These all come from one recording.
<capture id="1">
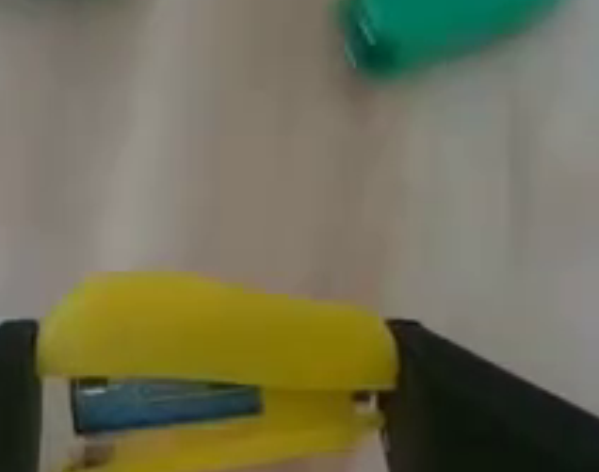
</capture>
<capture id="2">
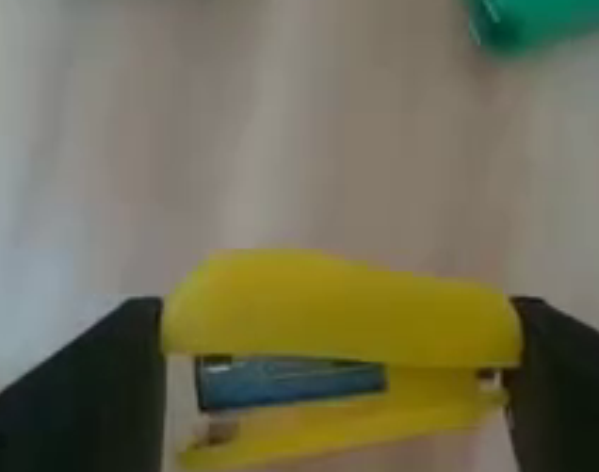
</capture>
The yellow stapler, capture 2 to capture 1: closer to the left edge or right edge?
left edge

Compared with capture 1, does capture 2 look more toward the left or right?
left

